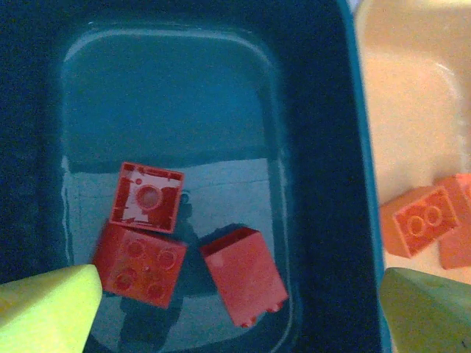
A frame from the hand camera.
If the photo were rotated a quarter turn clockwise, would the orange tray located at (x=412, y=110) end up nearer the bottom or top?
bottom
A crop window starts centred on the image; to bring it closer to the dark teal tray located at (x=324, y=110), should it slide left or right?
right
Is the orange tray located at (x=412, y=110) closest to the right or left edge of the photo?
right
